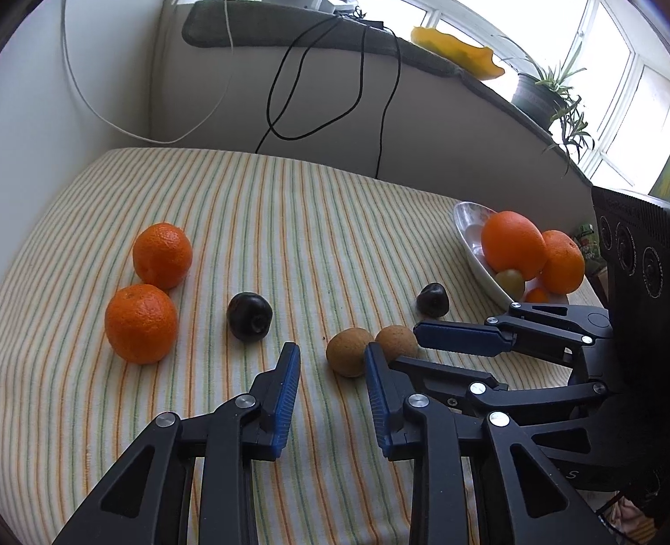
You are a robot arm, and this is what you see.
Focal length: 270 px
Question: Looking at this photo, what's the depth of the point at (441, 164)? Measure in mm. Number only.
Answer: 463

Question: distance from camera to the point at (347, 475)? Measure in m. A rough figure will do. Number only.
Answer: 0.10

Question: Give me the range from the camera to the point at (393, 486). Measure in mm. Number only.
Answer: 97

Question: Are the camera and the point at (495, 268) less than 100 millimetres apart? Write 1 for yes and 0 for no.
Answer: 0

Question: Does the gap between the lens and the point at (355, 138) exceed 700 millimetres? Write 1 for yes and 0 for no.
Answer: 0

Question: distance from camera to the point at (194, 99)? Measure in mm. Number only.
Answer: 306

